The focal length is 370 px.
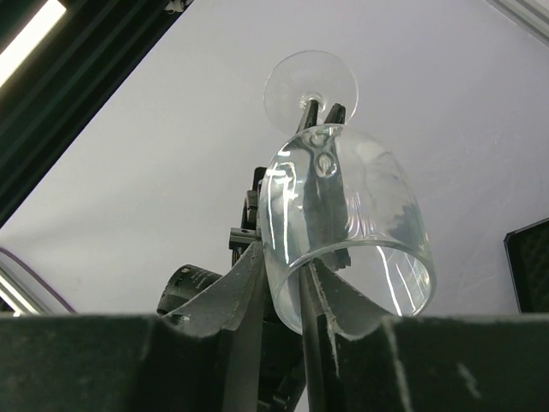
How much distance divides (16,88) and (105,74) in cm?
50.8

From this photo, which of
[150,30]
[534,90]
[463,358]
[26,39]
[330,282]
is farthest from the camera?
[150,30]

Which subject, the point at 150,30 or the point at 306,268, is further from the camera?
the point at 150,30

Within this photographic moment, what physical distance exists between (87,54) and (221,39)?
1719 mm

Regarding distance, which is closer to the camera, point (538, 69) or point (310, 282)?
point (310, 282)

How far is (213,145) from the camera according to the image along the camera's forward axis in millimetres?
706

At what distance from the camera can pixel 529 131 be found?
0.650 m

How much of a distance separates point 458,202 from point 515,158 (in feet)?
0.426

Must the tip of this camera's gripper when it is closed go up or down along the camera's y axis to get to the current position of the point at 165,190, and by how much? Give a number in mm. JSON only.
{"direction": "up", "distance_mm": 46}

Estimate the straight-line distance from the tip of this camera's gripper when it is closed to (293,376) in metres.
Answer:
0.197

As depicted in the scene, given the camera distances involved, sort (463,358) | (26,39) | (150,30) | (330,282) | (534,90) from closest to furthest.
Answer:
1. (463,358)
2. (330,282)
3. (534,90)
4. (26,39)
5. (150,30)

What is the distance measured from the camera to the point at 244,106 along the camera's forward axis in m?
0.704

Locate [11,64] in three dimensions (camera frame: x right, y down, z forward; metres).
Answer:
(-1.240, -0.666, 1.775)

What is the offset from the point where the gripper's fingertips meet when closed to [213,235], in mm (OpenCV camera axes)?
(-117, 38, 547)

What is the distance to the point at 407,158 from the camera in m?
0.670

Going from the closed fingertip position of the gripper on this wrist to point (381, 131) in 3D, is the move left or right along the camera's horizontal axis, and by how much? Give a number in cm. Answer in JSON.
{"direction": "right", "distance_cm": 19.4}

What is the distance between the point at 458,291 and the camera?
64.7 centimetres

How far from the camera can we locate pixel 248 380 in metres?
0.083

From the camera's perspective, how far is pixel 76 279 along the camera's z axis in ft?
2.363

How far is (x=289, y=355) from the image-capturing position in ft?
0.935

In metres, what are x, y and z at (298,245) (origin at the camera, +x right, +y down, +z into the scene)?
(0.009, 0.015, 0.136)

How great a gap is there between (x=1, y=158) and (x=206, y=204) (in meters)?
2.020

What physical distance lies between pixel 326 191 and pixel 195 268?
0.690 ft

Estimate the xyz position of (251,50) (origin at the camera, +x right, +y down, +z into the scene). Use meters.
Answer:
(-0.043, -0.297, 0.708)

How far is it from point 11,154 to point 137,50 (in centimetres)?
95.7

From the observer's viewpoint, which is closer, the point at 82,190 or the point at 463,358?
the point at 463,358

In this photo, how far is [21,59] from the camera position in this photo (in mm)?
1791
